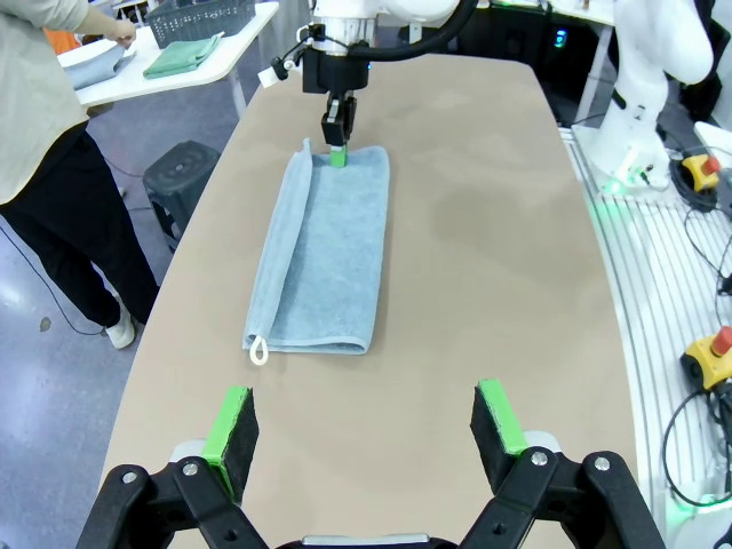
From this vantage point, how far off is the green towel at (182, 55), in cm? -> 88.2 centimeters
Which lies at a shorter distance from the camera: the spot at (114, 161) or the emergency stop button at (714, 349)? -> the emergency stop button at (714, 349)
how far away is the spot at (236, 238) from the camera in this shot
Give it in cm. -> 56.0 centimeters
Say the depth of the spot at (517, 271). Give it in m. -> 0.503 meters
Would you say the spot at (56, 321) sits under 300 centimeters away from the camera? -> yes
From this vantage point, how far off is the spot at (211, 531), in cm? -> 7.2 centimeters
